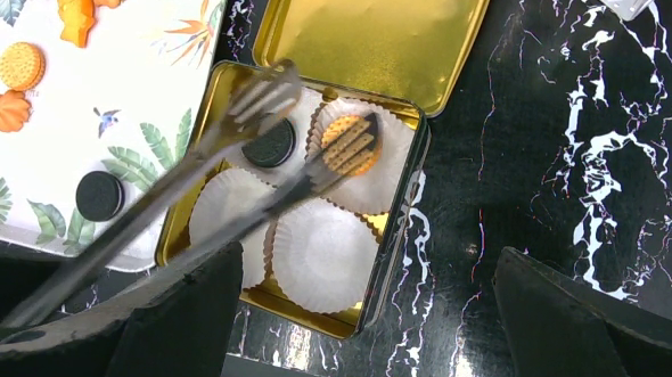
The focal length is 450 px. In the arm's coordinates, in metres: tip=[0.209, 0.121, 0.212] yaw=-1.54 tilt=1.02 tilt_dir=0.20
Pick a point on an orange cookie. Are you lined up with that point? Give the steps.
Orange cookie: pixel (346, 139)
Where the gripper would land, going straight down: (437, 256)
Error right in the picture ≈ -0.063 m
Error up in the picture ≈ 0.089 m
Picture right, in the arm's axes = (cos(yaw), sin(yaw)) = (cos(-1.54), sin(-1.54)) = (0.031, -1.000)
Picture up, in the arm's axes = (-sin(yaw), cos(yaw)) = (1.000, 0.031)
Move = error right × picture right + error up × picture up = -0.063 × (0.031, -1.000) + 0.089 × (1.000, 0.031) = (0.087, 0.066) m
Target = tip + move = (0.209, 0.121) + (0.087, 0.066) = (0.296, 0.187) m
Distance to move = √(0.087² + 0.066²) = 0.109 m
Lined up (within 0.02 m)? 0.109 ≥ 0.02, so no
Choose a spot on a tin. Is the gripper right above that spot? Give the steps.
Tin: pixel (392, 251)
Where the gripper would land, going straight down: (437, 256)
Error right in the picture ≈ -0.030 m
Error up in the picture ≈ 0.004 m
Picture right, in the arm's axes = (cos(yaw), sin(yaw)) = (cos(-1.54), sin(-1.54)) = (0.031, -1.000)
Picture up, in the arm's axes = (-sin(yaw), cos(yaw)) = (1.000, 0.031)
Move = error right × picture right + error up × picture up = -0.030 × (0.031, -1.000) + 0.004 × (1.000, 0.031) = (0.003, 0.030) m
Target = tip + move = (0.209, 0.121) + (0.003, 0.030) = (0.212, 0.151) m
Distance to move = √(0.003² + 0.030²) = 0.030 m
Lined up (within 0.02 m)? 0.030 ≥ 0.02, so no
